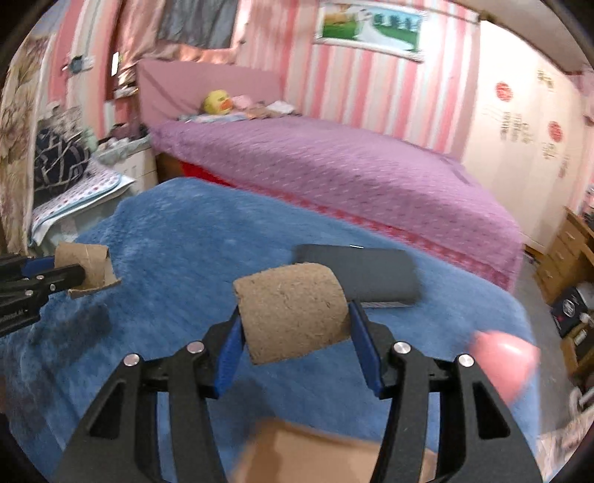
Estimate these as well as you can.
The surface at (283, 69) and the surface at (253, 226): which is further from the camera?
the surface at (283, 69)
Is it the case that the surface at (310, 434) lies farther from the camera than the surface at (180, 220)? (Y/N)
N
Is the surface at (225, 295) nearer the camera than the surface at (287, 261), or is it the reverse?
the surface at (225, 295)
